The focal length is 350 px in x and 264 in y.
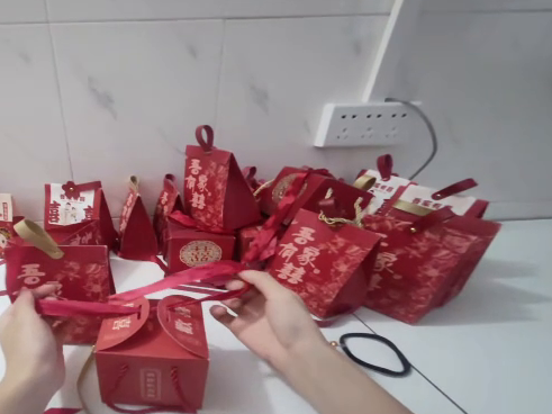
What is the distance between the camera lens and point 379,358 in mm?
406

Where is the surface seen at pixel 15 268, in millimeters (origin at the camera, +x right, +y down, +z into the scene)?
(-253, 79, 291)

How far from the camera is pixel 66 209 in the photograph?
1.671 ft

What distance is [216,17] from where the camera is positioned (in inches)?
21.61

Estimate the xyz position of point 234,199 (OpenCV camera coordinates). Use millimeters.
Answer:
(-54, -14, 499)

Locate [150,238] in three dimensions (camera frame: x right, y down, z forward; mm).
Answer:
(-190, 62, 542)

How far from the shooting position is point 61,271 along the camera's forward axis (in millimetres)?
309

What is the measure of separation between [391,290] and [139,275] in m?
0.331

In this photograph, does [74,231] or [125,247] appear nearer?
[74,231]

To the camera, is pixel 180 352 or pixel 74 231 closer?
pixel 180 352

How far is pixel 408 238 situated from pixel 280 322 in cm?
25.5

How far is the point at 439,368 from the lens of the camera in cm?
41.3

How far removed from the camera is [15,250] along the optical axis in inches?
11.43

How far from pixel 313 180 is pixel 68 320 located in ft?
1.224

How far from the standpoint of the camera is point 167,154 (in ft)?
1.967

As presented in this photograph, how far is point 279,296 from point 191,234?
0.237 m

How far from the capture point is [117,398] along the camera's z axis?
250 millimetres

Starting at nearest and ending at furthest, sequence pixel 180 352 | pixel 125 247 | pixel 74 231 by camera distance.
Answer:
pixel 180 352 → pixel 74 231 → pixel 125 247

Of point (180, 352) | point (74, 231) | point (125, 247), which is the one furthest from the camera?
point (125, 247)

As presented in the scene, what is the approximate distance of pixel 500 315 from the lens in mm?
540

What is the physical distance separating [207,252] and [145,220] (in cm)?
12.0

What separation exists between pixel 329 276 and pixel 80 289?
28.9cm
